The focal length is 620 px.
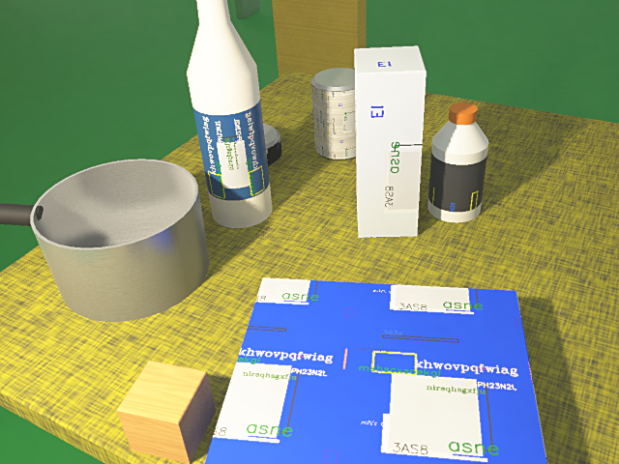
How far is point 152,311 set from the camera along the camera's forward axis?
2.097 ft

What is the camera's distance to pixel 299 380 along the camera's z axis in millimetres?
512

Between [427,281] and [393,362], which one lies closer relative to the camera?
[393,362]

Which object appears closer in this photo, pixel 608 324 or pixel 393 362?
pixel 393 362

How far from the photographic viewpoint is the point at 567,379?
545 millimetres

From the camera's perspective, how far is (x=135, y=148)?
251.4 centimetres

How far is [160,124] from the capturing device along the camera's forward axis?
2682 mm

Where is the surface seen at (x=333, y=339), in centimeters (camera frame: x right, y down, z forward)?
(2.1, 9.4, 54.7)

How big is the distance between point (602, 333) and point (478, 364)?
0.15m

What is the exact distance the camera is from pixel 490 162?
2.787 feet

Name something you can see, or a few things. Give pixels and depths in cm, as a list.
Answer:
- cube [167, 411]: 47.7 cm
- box [389, 139]: 65.2 cm
- can [335, 113]: 83.1 cm
- pot [114, 219]: 74.9 cm

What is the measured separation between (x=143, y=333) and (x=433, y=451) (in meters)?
0.31

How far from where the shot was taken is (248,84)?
665mm

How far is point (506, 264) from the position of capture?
675 millimetres

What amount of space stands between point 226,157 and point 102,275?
7.63 inches

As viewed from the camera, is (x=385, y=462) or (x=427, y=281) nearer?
(x=385, y=462)

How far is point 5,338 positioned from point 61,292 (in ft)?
0.23

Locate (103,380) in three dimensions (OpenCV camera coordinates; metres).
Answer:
(-0.189, 0.137, 0.575)
